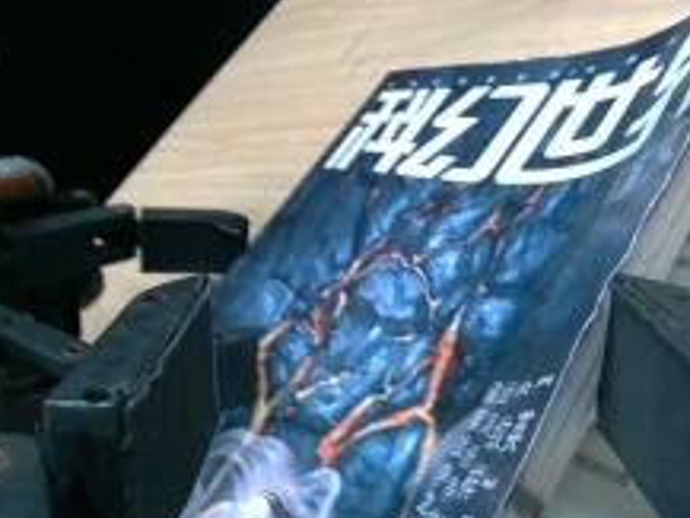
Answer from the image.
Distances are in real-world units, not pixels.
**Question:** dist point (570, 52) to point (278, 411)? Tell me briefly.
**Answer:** Somewhere around 14.8 centimetres.

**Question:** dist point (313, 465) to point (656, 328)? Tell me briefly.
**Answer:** Somewhere around 9.7 centimetres.

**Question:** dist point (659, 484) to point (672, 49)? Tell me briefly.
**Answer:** Somewhere around 12.9 centimetres.

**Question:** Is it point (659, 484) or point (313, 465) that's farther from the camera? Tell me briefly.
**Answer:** Point (313, 465) is further away.

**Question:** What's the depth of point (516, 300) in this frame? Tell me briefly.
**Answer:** The camera is 15.4 centimetres from point (516, 300).

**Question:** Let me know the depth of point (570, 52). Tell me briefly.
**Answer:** That's 22.6 centimetres.

